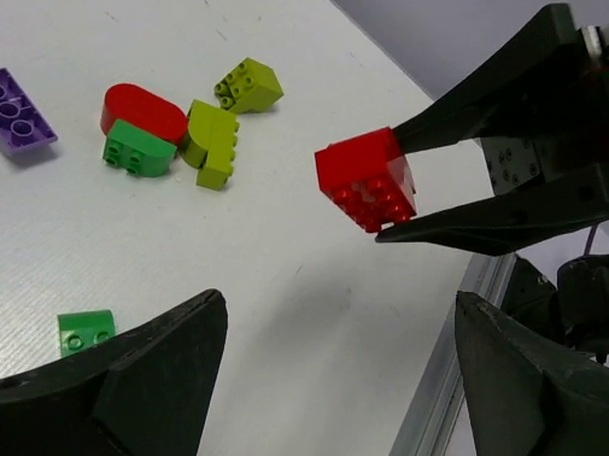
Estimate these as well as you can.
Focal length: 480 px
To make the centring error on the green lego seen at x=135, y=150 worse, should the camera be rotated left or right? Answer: right
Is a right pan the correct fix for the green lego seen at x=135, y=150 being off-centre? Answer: no
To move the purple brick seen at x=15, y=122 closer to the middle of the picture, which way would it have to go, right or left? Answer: right
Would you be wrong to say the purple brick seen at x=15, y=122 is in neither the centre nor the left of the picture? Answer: yes
